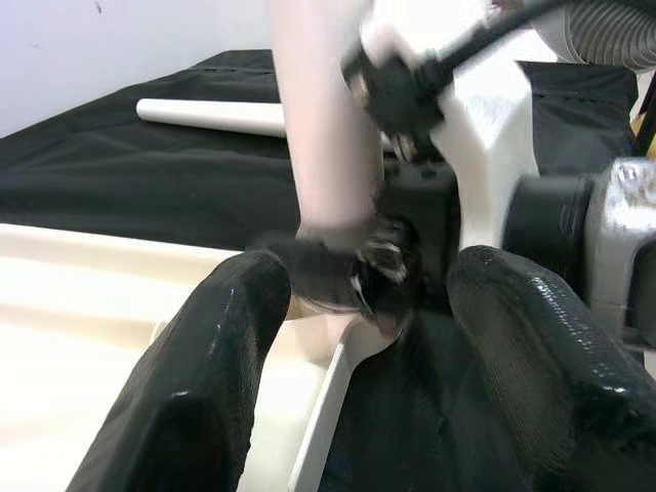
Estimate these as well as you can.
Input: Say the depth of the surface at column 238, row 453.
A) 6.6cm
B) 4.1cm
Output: A) 6.6cm
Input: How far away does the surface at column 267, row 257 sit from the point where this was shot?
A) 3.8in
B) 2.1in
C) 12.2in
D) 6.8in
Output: A) 3.8in
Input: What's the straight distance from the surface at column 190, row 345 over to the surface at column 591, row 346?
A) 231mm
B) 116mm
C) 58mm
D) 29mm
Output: C) 58mm
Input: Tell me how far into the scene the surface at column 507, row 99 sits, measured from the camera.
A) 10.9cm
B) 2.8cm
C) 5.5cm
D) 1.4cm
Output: A) 10.9cm
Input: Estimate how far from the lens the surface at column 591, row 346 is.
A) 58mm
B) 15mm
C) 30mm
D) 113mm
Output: A) 58mm
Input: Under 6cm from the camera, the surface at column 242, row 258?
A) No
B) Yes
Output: A) No
